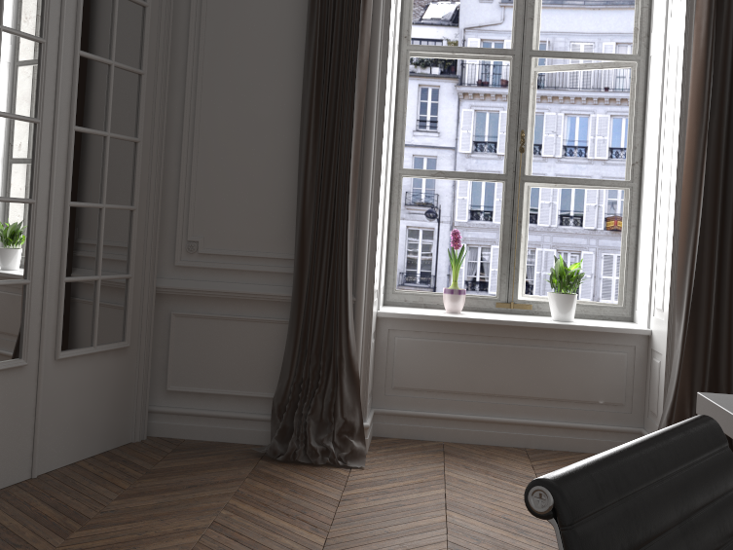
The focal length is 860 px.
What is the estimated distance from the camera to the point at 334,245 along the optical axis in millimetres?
4306

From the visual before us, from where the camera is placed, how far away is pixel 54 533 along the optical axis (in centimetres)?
312

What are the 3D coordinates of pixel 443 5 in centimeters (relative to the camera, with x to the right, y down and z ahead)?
(71, -248, 778)

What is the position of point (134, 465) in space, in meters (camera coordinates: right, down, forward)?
(-1.05, 0.86, 3.99)

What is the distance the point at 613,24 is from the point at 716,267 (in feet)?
13.5

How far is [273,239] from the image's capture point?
4450mm

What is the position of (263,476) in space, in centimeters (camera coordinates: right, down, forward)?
(-46, 90, 394)

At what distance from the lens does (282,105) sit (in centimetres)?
441

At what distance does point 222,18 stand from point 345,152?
97 centimetres

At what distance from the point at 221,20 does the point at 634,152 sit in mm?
2438

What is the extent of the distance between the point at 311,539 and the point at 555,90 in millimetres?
5595

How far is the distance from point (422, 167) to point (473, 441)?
3.64 m

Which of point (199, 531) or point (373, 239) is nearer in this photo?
point (199, 531)

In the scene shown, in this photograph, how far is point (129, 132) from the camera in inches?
163

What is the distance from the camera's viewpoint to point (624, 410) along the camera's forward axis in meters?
4.70

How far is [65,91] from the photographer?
3.69 meters

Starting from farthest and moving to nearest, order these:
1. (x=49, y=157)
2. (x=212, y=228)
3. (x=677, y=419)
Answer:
(x=212, y=228)
(x=677, y=419)
(x=49, y=157)

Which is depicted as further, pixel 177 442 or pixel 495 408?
pixel 495 408

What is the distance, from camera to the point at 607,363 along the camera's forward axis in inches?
185

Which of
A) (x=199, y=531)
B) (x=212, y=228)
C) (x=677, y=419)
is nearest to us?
(x=199, y=531)

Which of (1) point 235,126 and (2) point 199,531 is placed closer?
(2) point 199,531

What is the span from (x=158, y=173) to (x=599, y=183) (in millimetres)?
2476

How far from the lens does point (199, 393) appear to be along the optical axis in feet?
14.8
